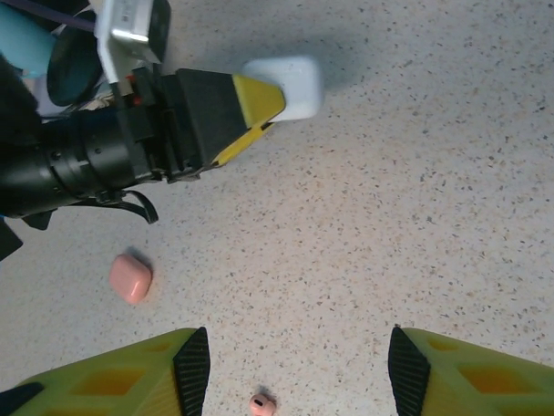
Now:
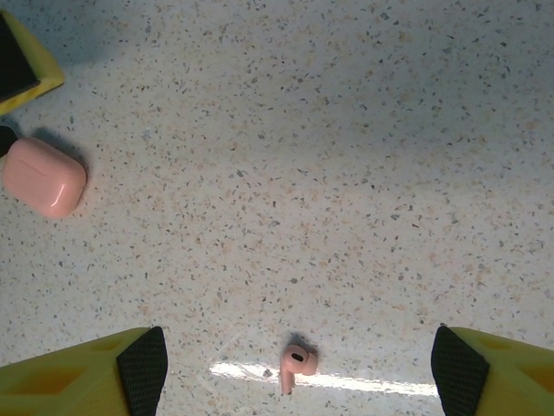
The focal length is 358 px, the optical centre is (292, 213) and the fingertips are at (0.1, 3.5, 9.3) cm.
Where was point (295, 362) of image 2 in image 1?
[257, 406]
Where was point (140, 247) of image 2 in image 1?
[177, 322]
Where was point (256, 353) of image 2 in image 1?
[240, 400]
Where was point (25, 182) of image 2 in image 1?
[119, 281]
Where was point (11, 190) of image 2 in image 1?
[113, 285]
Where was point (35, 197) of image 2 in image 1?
[123, 290]
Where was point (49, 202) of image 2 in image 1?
[129, 293]
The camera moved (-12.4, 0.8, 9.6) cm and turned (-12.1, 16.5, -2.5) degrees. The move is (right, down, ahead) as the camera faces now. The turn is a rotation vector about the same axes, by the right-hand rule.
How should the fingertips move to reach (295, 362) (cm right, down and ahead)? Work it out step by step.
In image 1: (257, 406)
Lens distortion: small
With the camera's turn undone = (257, 406) rotated by (12.1, -16.5, 2.5) degrees = (148, 323)
Disparity in x = 148 - 295 = -147 px
Pixels from centre = 148 - 292 = -144 px
Depth = (focal length * move right - pixels from centre * move ahead) / disparity = (358 * (-12.4) - (-144) * 9.6) / (-147) = (-4439.2 - (-1382.4)) / (-147) = -3056.8 / (-147) = 20.8 cm
Right of the camera = (x - centre x) * depth / focal length = (295 - 292) * 20.8 / 358 = 0.2 cm
Down from the camera = (y - centre y) * depth / focal length = (362 - 213) * 20.8 / 358 = 8.7 cm
From the fingertips = (right, down, depth) - fingertips = (0.2, 8.7, 20.8) - (0.1, 3.5, 9.3) = (0.1, 5.2, 11.5) cm
Between the fingers? no
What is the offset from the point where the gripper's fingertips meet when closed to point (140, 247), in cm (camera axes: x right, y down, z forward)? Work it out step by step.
In image 1: (177, 322)
Lens distortion: small
With the camera's turn undone = (177, 322) rotated by (12.1, -16.5, 2.5) degrees = (52, 245)
Disparity in x = 52 - 140 = -88 px
Pixels from centre = 52 - 292 = -240 px
Depth = (focal length * move right - pixels from centre * move ahead) / disparity = (358 * (-12.4) - (-240) * 9.6) / (-88) = (-4439.2 - (-2304)) / (-88) = -2135.2 / (-88) = 24.3 cm
Right of the camera = (x - centre x) * depth / focal length = (140 - 292) * 24.3 / 358 = -10.3 cm
Down from the camera = (y - centre y) * depth / focal length = (247 - 213) * 24.3 / 358 = 2.3 cm
From the fingertips = (right, down, depth) - fingertips = (-10.3, 2.3, 24.3) - (0.1, 3.5, 9.3) = (-10.4, -1.2, 15.0) cm
Between the fingers? no
